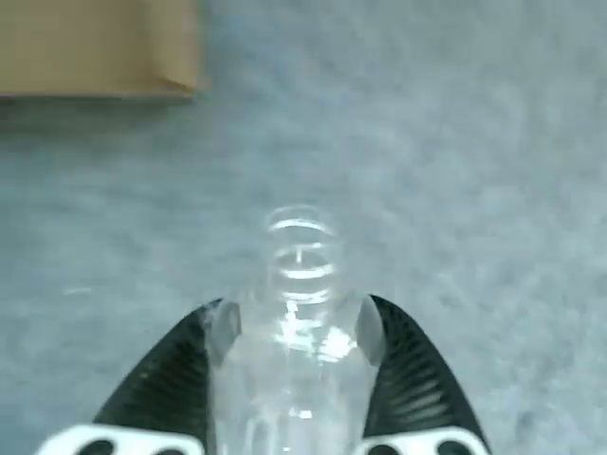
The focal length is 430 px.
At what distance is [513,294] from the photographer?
22.3 cm

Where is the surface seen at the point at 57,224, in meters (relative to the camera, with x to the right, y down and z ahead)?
(-0.118, -0.002, 0.198)

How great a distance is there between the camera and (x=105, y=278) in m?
0.205

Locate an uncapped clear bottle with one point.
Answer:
(296, 323)

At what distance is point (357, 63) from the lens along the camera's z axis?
0.189 metres

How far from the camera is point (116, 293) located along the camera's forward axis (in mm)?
207

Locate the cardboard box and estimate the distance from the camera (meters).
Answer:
[96, 48], 0.178 meters

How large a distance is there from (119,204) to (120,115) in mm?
40

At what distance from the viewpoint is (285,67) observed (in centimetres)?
18.7

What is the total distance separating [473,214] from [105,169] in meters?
0.174

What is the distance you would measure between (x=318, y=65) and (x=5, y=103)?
0.136 m

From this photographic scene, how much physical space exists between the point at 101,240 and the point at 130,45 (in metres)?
0.088

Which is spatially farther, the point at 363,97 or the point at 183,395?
the point at 363,97

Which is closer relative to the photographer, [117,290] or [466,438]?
[466,438]

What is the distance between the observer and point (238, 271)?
209 mm

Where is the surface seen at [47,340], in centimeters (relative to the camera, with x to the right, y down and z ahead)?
(-13.1, 5.5, 21.0)

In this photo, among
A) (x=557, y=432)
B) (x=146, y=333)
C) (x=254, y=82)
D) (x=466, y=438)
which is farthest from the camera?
(x=557, y=432)

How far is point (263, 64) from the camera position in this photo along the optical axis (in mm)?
186

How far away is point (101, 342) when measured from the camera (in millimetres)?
213
